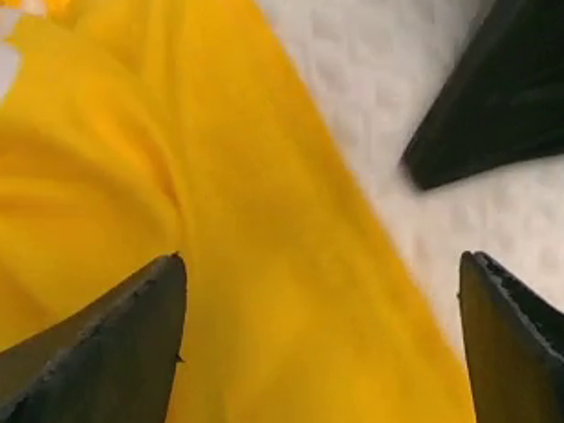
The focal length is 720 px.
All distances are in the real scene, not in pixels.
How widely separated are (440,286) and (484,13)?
3.35 inches

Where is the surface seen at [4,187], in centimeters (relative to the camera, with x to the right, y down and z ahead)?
(-7.0, -0.6, 18.9)

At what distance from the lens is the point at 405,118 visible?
0.678ft

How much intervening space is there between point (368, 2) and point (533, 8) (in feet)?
0.180

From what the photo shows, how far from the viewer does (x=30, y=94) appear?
187 millimetres

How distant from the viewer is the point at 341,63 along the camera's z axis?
8.08 inches

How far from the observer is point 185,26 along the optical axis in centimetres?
20.0

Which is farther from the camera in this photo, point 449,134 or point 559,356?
point 449,134

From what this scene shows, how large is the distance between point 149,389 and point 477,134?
116 millimetres

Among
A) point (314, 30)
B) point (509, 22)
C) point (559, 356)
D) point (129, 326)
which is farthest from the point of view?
point (314, 30)

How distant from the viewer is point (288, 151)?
0.206 metres

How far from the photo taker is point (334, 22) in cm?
20.5

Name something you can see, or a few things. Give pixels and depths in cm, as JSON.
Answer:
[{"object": "pillow", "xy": [387, 50], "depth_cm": 20.6}]

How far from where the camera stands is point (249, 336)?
20.5 centimetres

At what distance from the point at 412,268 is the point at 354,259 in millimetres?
19

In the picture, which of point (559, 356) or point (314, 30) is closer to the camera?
point (559, 356)

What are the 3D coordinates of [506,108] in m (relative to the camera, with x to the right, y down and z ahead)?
(0.062, -0.028, 0.190)

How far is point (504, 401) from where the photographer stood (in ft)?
0.355
